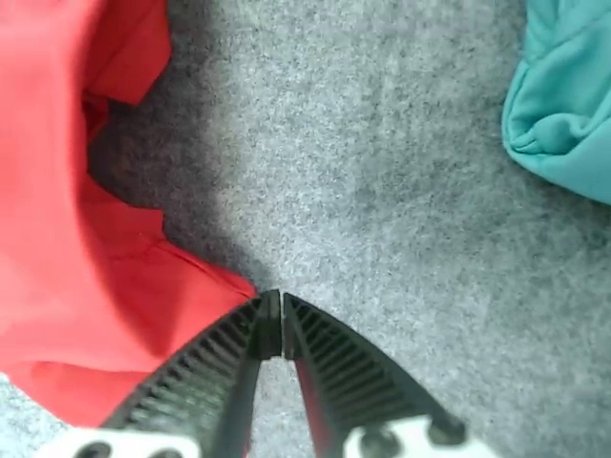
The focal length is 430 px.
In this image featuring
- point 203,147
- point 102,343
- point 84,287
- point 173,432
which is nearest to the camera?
point 173,432

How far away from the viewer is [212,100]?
179 mm

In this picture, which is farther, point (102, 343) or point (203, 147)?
point (203, 147)

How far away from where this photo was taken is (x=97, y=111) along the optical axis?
0.590 ft

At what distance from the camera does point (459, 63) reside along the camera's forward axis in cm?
16.0

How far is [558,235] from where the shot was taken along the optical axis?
162 mm

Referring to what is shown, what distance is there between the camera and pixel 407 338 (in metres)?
0.177

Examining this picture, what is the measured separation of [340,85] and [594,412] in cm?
16.2

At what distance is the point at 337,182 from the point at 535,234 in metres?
0.077

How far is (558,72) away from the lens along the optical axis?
5.58 inches

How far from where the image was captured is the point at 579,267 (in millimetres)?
163

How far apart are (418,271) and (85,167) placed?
12.4 centimetres

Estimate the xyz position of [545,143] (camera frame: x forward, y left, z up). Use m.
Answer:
(0.143, -0.080, 0.029)

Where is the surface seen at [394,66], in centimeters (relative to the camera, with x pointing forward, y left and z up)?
(16.4, -3.4, 6.2)

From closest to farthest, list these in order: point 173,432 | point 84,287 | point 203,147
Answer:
point 173,432 → point 84,287 → point 203,147

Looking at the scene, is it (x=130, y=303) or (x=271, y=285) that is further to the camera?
(x=271, y=285)

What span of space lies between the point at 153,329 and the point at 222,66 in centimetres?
10.7

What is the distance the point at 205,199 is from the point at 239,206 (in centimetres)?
1.5

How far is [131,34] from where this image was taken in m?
0.156

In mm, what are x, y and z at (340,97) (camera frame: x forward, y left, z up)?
(170, -14, 52)

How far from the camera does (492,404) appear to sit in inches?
6.79

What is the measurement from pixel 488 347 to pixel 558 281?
3.7 centimetres

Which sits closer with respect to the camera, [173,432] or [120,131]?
[173,432]
